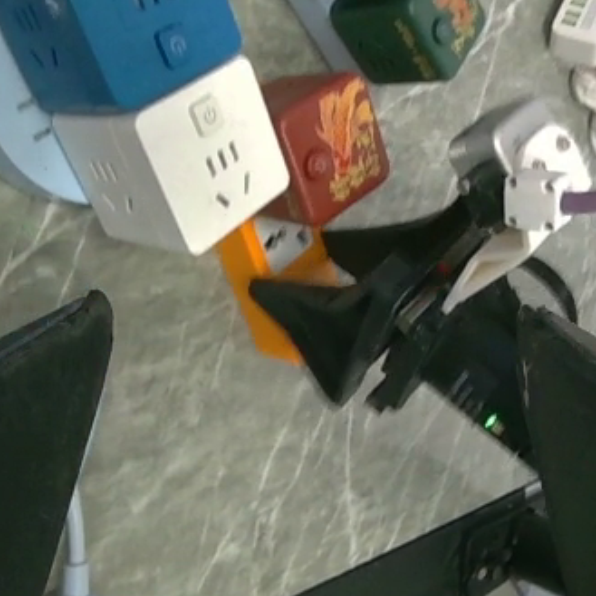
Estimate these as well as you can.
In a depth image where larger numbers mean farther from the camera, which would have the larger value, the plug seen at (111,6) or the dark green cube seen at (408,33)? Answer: The dark green cube
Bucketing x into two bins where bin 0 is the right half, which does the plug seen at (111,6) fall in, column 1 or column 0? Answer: Column 1
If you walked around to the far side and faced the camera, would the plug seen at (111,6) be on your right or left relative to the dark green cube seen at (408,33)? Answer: Right
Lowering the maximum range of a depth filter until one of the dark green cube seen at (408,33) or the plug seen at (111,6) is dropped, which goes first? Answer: The dark green cube
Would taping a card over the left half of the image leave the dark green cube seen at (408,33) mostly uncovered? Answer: Yes
